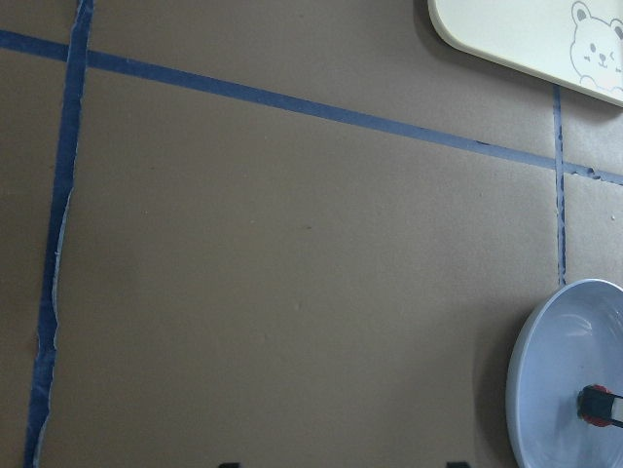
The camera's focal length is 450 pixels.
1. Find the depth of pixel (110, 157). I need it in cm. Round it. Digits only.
25
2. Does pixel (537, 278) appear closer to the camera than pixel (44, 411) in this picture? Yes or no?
no
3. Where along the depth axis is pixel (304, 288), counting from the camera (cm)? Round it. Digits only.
29
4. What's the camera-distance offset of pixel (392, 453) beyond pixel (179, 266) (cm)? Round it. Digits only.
5
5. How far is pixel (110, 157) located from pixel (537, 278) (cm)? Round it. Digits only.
35
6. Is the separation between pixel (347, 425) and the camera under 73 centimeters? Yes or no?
yes
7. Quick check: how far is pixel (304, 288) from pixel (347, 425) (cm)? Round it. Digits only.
10
